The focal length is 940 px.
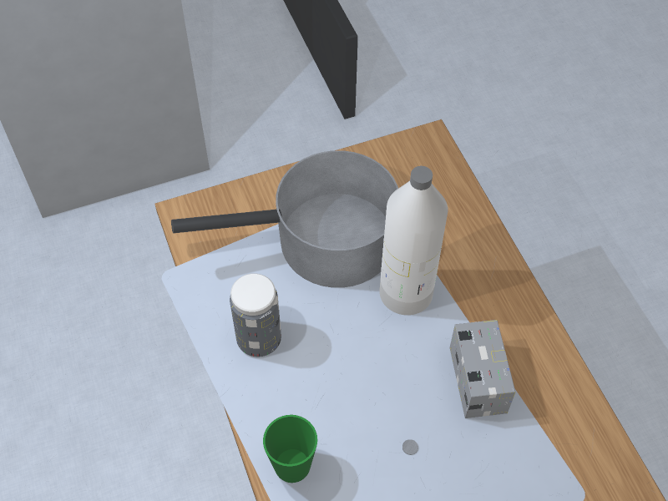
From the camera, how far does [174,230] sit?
4.753ft

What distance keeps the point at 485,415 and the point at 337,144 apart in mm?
1288

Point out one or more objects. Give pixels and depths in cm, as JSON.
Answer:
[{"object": "bottle", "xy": [412, 244], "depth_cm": 135.6}, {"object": "box", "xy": [482, 369], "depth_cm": 138.8}, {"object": "cup", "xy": [290, 447], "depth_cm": 139.0}, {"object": "pot", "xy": [323, 217], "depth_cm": 162.8}]

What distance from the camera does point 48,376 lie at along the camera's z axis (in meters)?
2.187

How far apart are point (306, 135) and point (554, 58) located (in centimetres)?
77.8

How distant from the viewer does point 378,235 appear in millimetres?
1609

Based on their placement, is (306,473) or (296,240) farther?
(296,240)

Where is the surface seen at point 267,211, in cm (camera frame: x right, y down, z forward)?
(-10.5, -6.1, 149.5)

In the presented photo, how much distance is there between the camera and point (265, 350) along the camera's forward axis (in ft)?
4.805

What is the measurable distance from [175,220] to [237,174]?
1077 mm

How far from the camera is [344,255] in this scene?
1469 mm

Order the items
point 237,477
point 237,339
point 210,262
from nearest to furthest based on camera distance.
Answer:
point 237,339
point 210,262
point 237,477

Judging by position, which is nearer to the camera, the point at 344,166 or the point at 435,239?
the point at 435,239

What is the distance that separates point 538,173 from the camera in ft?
8.280

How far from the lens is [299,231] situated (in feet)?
5.287

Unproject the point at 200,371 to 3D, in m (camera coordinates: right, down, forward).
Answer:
(-0.309, 0.282, 2.195)

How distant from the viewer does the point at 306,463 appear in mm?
1306

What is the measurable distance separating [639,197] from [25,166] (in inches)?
61.29
